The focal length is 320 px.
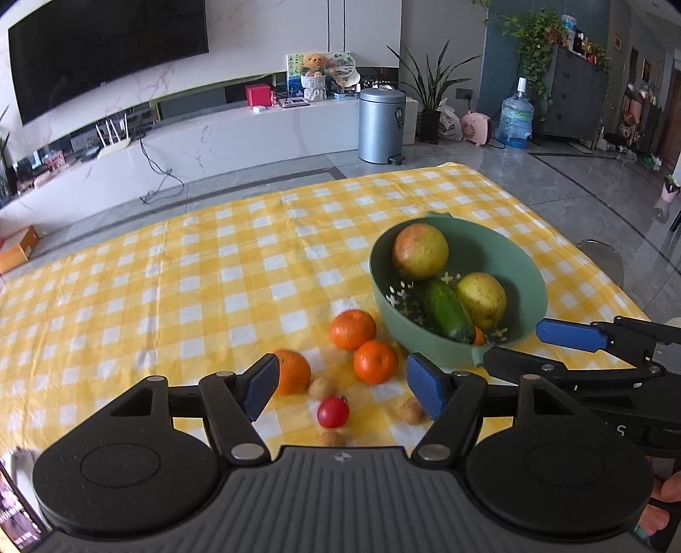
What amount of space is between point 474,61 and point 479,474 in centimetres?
272.5

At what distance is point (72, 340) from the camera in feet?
1.08

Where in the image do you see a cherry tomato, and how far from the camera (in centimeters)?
[333, 411], 26.6 centimeters

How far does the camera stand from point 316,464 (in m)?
0.06

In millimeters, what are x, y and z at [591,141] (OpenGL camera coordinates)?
(2789, 1587, -2447)

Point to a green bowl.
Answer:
[425, 345]

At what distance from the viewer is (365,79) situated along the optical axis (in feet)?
5.76

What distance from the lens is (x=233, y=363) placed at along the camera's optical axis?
12.78 inches

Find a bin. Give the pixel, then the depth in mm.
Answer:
[380, 126], 1524 mm

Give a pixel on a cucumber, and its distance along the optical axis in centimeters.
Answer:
(447, 310), 28.4 centimeters

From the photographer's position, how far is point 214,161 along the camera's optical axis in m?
1.55

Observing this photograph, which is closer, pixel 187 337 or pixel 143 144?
pixel 187 337

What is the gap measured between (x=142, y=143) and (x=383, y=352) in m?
1.68

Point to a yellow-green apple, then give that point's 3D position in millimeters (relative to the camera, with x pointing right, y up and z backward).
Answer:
(481, 295), at (150, -12, -318)

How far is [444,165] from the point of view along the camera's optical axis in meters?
0.73

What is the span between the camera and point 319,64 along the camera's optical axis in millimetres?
1538

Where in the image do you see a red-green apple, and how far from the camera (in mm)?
[419,251], 332 mm

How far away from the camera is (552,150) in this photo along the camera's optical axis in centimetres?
220.4

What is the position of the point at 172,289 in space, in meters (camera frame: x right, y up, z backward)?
(-0.240, -0.007, -0.406)

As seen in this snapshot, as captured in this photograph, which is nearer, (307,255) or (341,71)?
(307,255)

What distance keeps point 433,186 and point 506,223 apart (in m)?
0.17

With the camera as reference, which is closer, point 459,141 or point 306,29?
point 306,29

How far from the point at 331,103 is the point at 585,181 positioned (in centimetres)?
191.6
